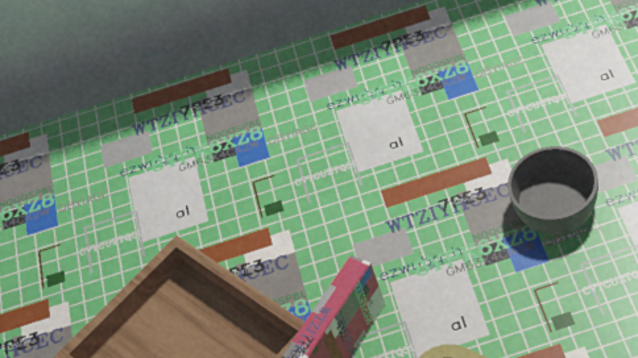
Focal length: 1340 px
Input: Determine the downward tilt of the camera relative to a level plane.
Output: approximately 51 deg
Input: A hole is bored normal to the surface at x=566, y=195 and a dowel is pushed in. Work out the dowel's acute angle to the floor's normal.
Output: approximately 0 deg
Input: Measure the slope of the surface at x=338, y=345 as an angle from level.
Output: approximately 90 deg
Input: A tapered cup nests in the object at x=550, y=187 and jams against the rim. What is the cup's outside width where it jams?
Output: approximately 6 cm
